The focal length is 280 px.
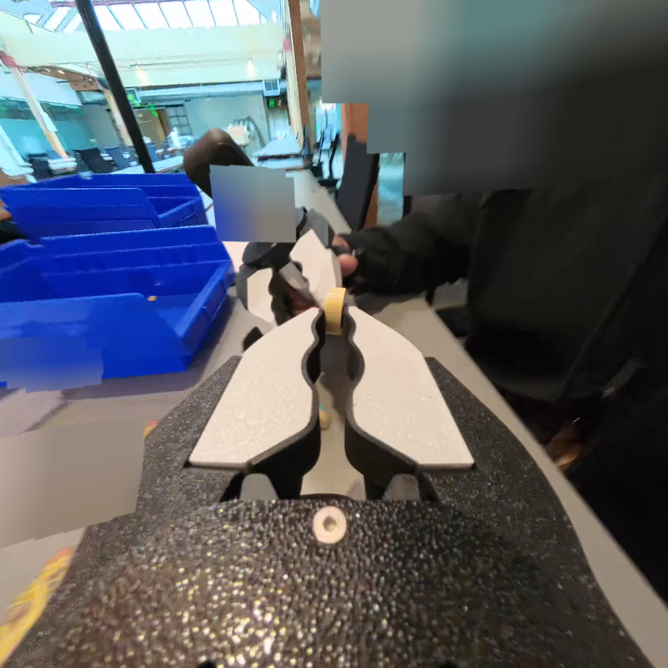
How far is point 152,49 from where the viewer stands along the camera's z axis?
4.822m

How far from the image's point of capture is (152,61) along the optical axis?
16.076ft

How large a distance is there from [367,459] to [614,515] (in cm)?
22.1

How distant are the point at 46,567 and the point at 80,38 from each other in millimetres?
7642

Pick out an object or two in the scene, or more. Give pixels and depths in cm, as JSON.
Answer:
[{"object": "dark sleeve", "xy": [415, 253], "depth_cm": 39.6}]

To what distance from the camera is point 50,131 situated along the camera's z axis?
491.3 centimetres

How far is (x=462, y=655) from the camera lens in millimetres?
37

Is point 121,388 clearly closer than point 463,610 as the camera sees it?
No

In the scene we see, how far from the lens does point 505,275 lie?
0.954ft

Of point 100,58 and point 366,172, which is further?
point 100,58

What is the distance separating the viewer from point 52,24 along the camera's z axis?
14.314ft

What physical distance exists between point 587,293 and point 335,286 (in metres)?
0.199

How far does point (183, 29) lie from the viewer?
4.785 metres

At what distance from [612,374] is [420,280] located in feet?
0.819

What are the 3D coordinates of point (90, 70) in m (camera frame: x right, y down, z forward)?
(-4.332, -4.698, 4.989)

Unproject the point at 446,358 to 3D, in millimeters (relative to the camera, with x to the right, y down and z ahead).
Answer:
(121, 26, 302)

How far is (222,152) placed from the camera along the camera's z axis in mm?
208

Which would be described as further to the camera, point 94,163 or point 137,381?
point 94,163
